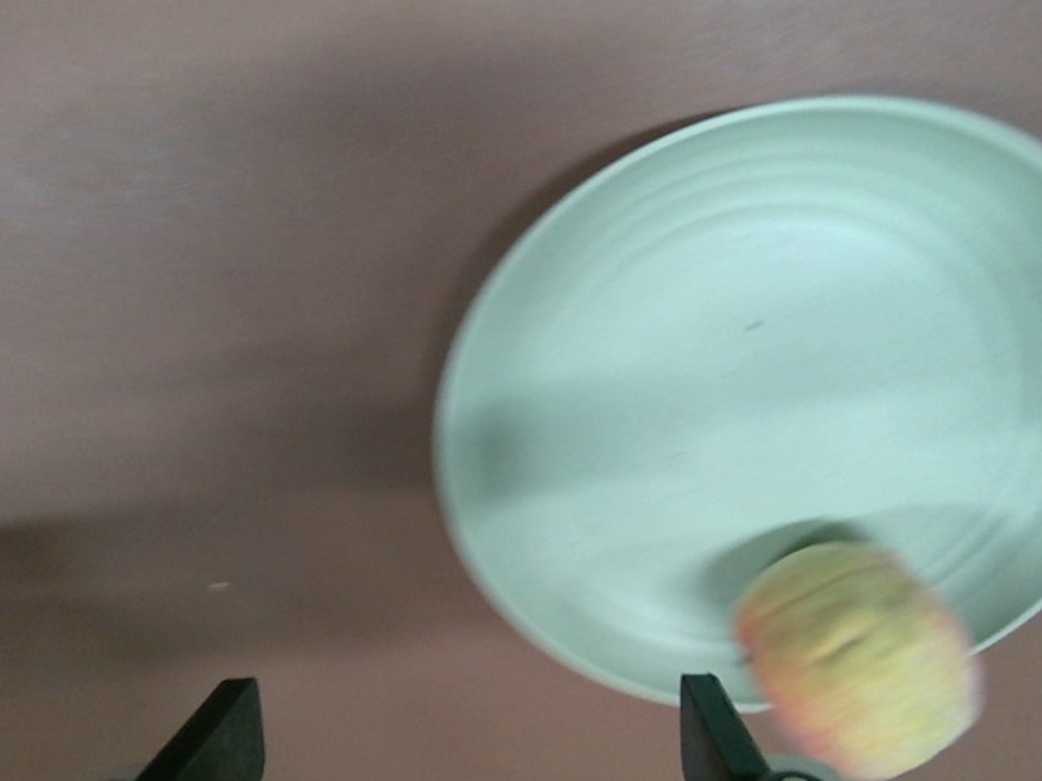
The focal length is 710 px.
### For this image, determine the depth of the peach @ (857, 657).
22.7 cm

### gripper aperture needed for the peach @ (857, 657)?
6.7 cm

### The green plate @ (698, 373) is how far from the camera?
24.4 cm

